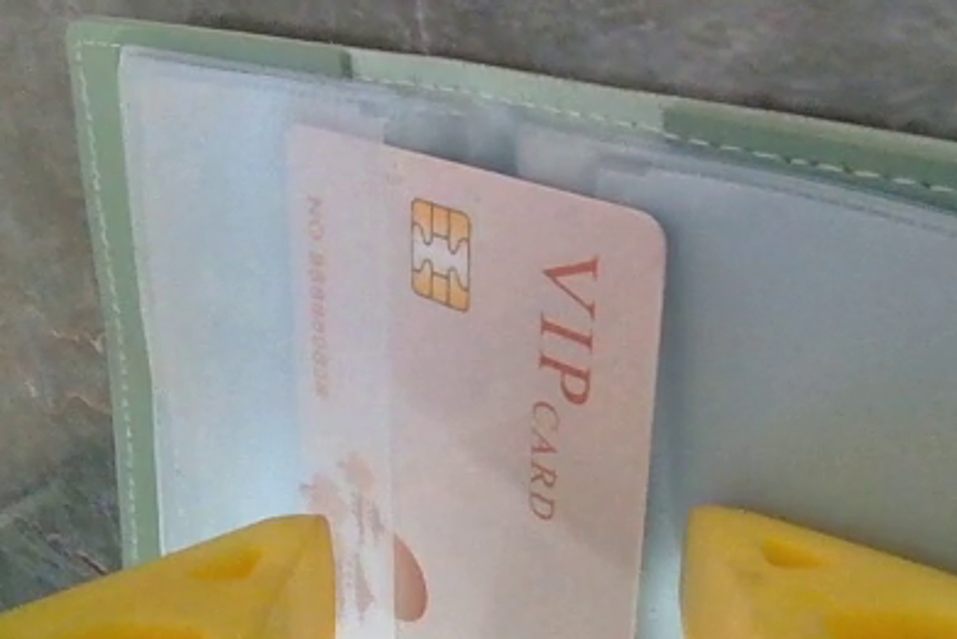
For the fingers to point right at the pale pink credit card at [478, 334], the wrist-cam view says move up.
Taken left-right from the claw, the pale pink credit card at [478, 334] is located 3 mm to the left.
For the fingertips to be even with the pale pink credit card at [478, 334], the arm must advance 19 mm.
